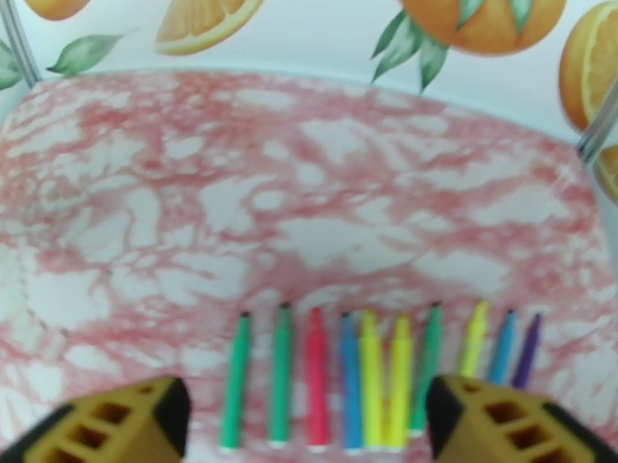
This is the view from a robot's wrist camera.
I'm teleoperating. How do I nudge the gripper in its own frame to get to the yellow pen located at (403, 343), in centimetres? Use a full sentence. It's 7.4 centimeters right, 11.8 centimeters down and 13.7 centimeters forward in the gripper's frame.
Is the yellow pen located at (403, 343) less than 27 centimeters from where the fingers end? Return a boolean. True
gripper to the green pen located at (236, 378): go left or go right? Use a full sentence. Relative to the gripper, the green pen located at (236, 378) is on the left.
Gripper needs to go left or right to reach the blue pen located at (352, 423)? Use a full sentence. Measured against the claw, the blue pen located at (352, 423) lies right.
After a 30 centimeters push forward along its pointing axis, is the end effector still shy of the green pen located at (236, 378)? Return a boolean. False
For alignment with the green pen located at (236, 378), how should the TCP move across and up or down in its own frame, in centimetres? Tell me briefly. You'd move 6.2 centimeters left and 13.3 centimeters down.
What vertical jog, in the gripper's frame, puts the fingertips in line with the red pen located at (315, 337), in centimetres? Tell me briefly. Shift 11.4 centimeters down.
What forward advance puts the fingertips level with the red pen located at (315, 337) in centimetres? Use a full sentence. The approach-axis offset between the TCP and the red pen located at (315, 337) is 14.4 centimeters.
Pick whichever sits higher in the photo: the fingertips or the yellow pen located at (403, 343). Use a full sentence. The yellow pen located at (403, 343) is higher in the photo.
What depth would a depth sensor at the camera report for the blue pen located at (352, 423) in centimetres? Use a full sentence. The blue pen located at (352, 423) sits 23.1 centimeters from the camera.
